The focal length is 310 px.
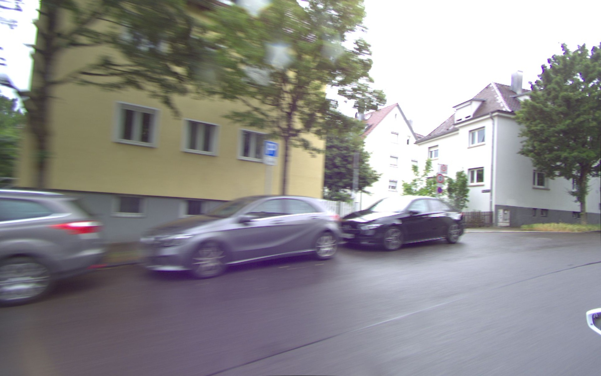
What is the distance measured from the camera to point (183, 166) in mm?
10600

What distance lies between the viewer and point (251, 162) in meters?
11.9

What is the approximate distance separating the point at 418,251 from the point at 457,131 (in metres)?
19.7

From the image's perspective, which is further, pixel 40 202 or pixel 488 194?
pixel 488 194

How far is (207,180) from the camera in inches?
434

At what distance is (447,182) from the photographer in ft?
74.1

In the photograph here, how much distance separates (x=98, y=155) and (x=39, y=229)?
602cm

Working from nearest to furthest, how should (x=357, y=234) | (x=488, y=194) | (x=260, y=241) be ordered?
(x=260, y=241) < (x=357, y=234) < (x=488, y=194)

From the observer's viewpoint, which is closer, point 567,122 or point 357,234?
point 357,234

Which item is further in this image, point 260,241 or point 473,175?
point 473,175

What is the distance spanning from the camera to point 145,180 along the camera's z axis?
10005mm

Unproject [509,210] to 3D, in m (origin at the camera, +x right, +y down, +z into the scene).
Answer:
(14.26, 1.30, 21.23)

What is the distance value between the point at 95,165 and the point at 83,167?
287 mm

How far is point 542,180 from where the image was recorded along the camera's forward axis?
22399mm

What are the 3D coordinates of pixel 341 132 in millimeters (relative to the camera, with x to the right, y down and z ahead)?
(1364, -1957, 10772)

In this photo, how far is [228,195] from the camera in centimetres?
1139

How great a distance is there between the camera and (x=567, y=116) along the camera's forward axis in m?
16.5

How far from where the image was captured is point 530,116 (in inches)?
699

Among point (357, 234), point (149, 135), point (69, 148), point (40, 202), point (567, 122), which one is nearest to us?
point (40, 202)

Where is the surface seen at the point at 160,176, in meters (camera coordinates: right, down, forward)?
(-4.75, -0.45, 10.25)

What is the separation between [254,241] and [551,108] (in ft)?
62.3

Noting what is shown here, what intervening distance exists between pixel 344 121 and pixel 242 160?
4.07m

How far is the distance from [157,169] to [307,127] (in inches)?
205
